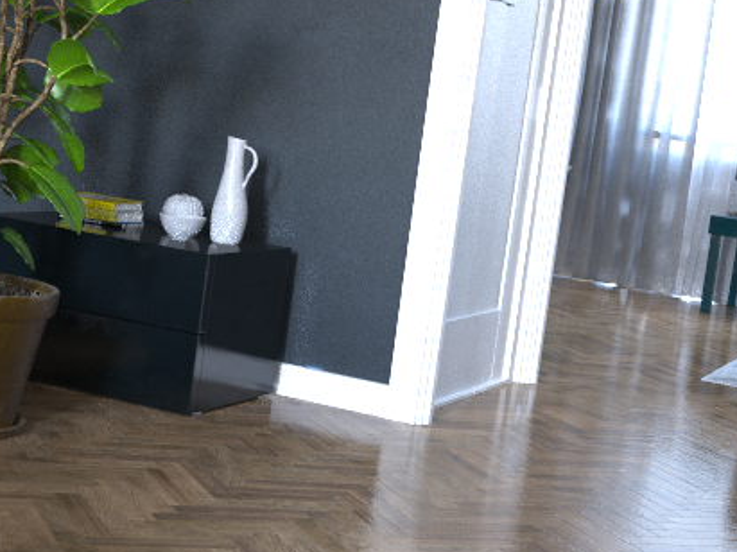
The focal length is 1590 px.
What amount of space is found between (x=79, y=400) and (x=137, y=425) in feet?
0.80

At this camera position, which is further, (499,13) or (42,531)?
(499,13)

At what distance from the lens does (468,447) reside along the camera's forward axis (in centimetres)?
383

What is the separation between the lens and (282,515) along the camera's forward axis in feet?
9.78

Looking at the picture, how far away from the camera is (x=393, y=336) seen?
4.07 metres

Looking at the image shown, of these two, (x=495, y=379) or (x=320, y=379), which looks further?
(x=495, y=379)

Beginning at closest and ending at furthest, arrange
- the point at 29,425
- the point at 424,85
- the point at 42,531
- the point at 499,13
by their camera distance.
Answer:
the point at 42,531 < the point at 29,425 < the point at 424,85 < the point at 499,13

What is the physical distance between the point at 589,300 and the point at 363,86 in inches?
146

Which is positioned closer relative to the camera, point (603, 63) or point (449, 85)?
point (449, 85)

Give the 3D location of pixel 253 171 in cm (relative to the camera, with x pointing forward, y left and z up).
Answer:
(392, 28, 26)

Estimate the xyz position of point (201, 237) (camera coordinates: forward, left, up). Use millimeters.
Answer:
(4035, 426, 98)

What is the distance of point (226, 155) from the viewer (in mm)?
3930

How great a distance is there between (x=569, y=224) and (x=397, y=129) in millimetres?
4630

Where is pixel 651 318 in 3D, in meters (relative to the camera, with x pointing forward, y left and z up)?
(7.18, -1.25, -0.18)

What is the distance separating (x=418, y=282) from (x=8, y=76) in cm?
123

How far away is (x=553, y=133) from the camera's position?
4.81 metres

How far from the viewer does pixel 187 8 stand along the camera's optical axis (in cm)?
425

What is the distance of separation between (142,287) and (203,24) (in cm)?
87

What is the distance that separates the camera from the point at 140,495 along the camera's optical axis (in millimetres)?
2973

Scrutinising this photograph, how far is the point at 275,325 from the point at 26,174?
2.97ft

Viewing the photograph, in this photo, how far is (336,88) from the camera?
13.4 ft

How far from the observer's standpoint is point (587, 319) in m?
6.77

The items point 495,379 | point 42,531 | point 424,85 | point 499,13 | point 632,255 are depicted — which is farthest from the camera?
point 632,255
